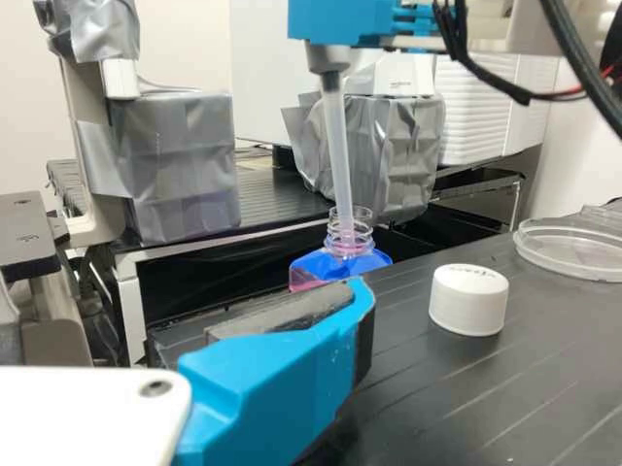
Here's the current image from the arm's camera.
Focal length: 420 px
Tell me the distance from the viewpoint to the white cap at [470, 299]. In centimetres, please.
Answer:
21.9 centimetres.
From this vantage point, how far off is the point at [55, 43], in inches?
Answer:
11.2 inches.
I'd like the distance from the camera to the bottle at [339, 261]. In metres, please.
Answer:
0.317 metres.
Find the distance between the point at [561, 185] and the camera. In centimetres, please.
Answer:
68.7 centimetres.
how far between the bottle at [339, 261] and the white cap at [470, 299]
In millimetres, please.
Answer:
116 millimetres.
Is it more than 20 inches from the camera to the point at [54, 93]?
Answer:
Yes.
